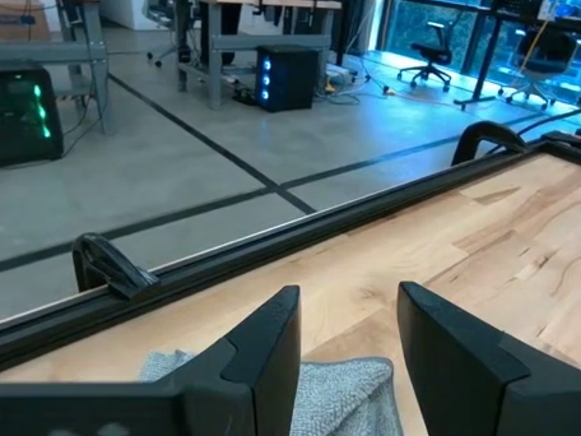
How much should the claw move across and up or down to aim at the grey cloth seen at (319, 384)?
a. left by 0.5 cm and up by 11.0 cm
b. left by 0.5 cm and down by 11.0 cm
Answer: b. left by 0.5 cm and down by 11.0 cm
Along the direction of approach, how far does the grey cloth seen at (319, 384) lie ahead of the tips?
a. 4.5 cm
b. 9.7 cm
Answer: b. 9.7 cm
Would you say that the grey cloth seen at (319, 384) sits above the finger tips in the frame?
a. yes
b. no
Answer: b. no
